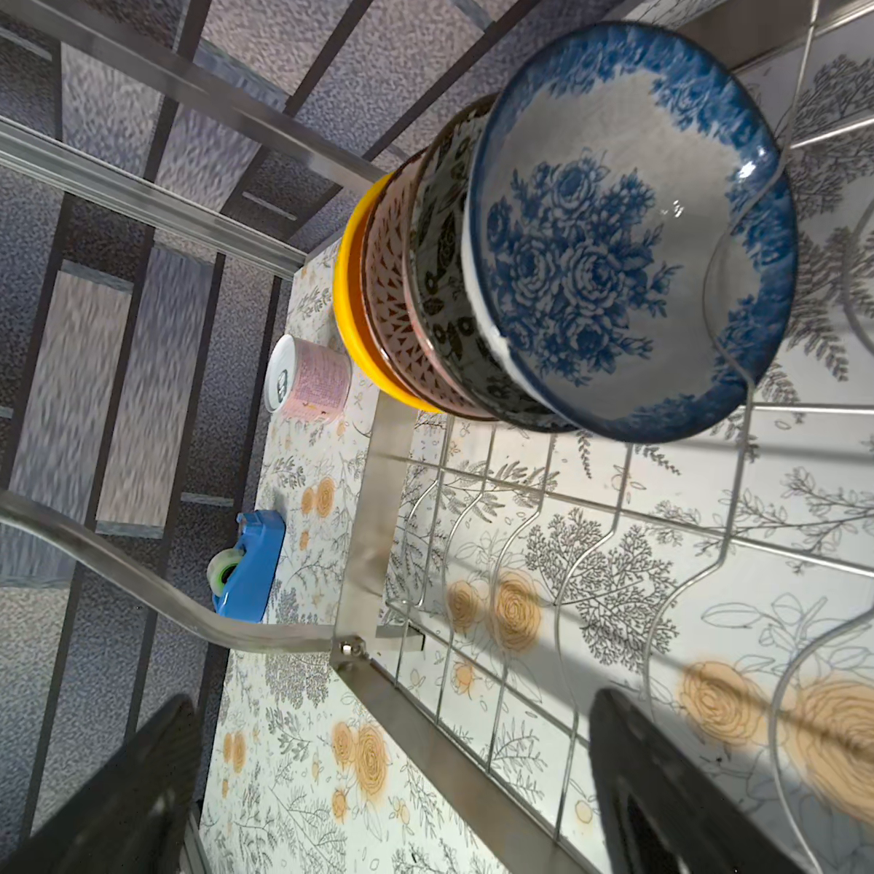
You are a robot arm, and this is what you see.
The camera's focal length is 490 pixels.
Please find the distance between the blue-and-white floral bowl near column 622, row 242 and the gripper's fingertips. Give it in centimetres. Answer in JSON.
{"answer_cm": 18.6}
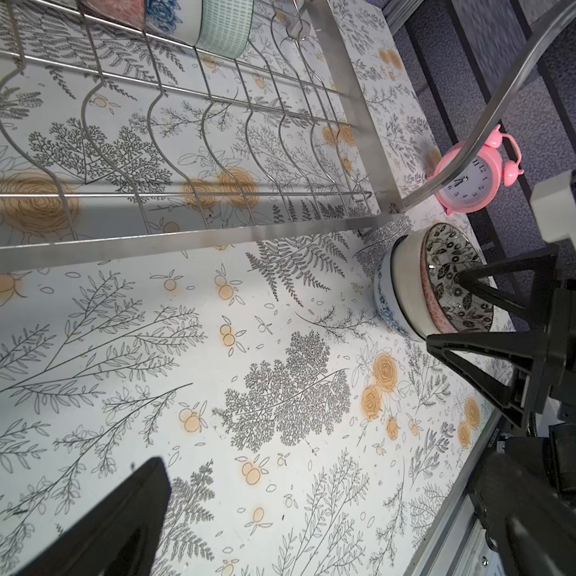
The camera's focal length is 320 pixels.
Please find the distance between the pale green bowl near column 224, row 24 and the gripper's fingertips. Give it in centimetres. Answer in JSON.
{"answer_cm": 28.0}
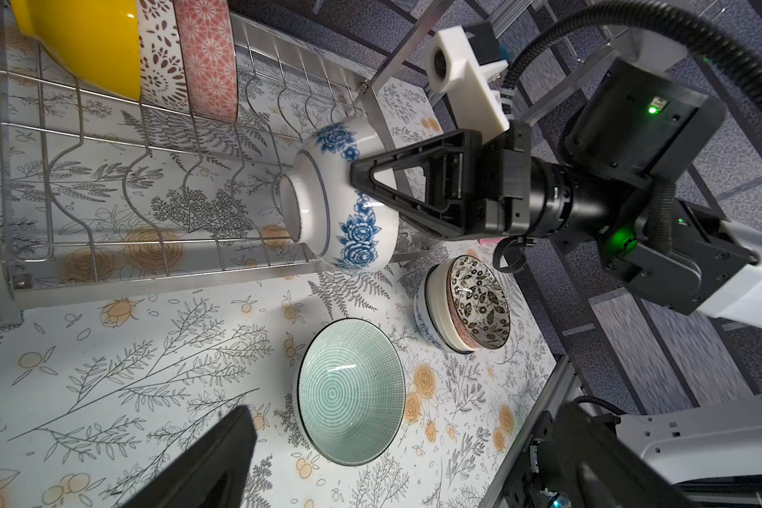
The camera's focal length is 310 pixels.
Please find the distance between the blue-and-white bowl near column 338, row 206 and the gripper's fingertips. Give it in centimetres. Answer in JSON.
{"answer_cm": 13.6}
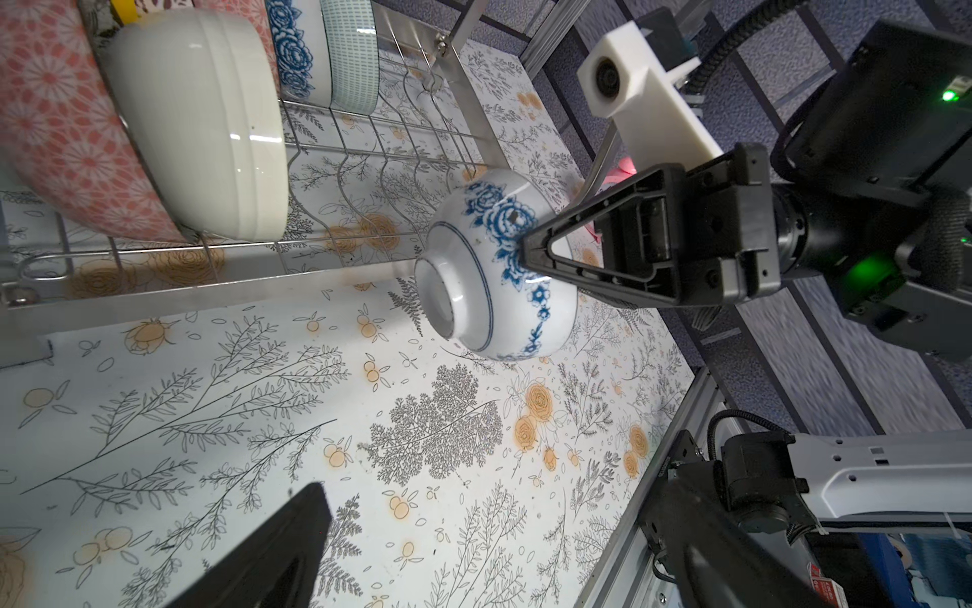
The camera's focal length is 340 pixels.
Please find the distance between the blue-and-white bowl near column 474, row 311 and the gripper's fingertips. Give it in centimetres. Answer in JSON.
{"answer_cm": 9.5}
